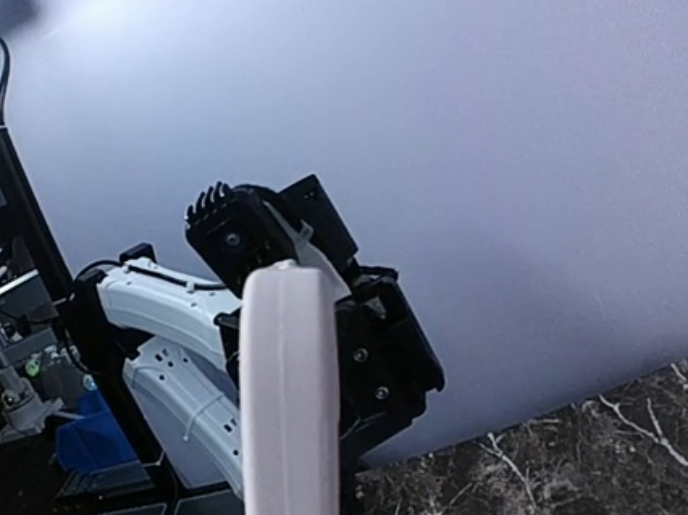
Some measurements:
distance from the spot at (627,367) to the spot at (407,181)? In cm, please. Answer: 43 centimeters
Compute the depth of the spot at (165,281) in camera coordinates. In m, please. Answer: 0.48 meters
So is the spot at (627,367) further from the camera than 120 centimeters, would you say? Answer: nope
